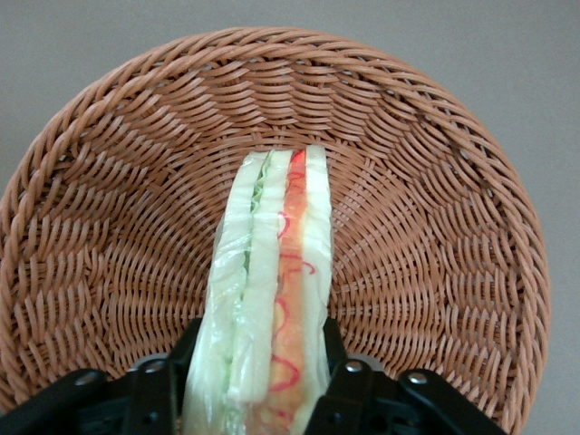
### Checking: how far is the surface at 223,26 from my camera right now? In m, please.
0.217 m

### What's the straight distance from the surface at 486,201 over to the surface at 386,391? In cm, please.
12.0 cm

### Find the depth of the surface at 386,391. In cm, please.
10.8 cm

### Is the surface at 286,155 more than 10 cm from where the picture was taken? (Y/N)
Y

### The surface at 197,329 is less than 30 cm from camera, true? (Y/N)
Y

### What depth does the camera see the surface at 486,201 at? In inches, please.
7.1 in

